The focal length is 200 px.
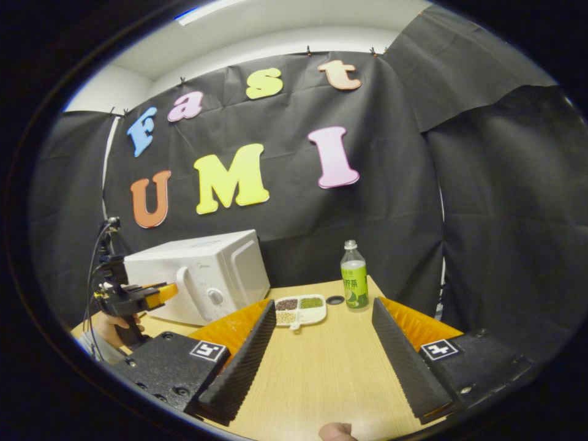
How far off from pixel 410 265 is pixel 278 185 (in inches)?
25.96

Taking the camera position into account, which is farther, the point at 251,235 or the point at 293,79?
the point at 293,79

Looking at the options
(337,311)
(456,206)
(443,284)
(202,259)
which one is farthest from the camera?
(443,284)

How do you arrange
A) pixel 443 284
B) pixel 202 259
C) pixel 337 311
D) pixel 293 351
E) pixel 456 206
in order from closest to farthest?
pixel 293 351
pixel 202 259
pixel 337 311
pixel 456 206
pixel 443 284

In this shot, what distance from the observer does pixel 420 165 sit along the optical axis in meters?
0.650

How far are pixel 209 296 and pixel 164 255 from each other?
0.169 m

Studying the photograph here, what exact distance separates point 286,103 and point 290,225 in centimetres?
64.0

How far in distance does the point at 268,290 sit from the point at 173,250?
365 millimetres

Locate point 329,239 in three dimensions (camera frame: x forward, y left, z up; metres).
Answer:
(0.742, -0.137, -0.082)

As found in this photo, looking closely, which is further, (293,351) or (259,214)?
(259,214)

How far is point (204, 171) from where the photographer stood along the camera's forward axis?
2.656 feet

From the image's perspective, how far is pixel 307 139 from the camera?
75.0 centimetres

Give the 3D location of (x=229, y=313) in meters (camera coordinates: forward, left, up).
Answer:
(0.410, 0.162, -0.251)

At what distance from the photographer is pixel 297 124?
756 millimetres

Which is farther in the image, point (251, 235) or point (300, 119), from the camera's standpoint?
point (300, 119)

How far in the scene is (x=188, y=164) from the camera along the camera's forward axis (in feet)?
2.654

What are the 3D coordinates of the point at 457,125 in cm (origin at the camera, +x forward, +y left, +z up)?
(43.0, -56.1, 39.6)

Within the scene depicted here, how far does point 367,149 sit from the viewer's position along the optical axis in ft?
2.326

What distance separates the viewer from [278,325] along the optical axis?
1.431 feet

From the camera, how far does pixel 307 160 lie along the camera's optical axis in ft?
2.451

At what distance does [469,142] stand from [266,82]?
958 mm

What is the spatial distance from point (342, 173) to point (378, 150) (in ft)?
0.642

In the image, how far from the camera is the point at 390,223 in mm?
703
